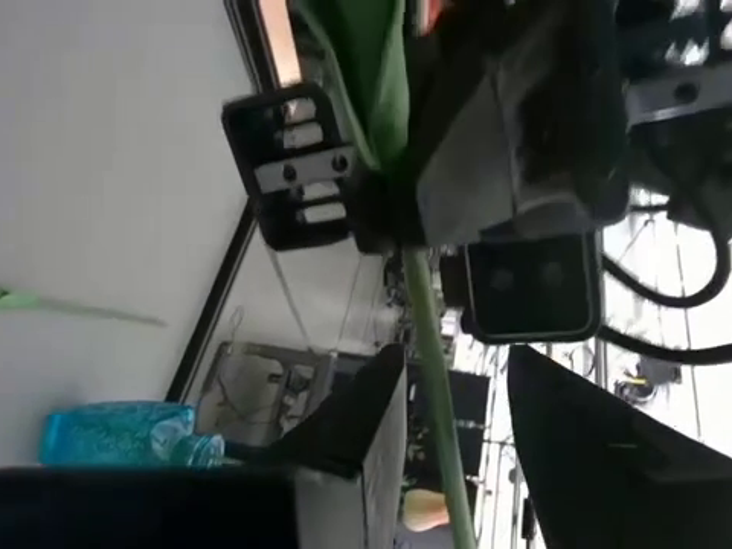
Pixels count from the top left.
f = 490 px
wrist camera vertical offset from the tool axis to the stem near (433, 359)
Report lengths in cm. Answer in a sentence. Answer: In the gripper's frame, the stem near (433, 359) sits relative to its pointing line, up or down, at 0.8 cm up.
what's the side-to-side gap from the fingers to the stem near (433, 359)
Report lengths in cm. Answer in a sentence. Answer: The left/right gap between the gripper fingers and the stem near (433, 359) measures 0.6 cm to the left.
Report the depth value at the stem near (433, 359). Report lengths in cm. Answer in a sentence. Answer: The distance from the camera to the stem near (433, 359) is 9.4 cm.
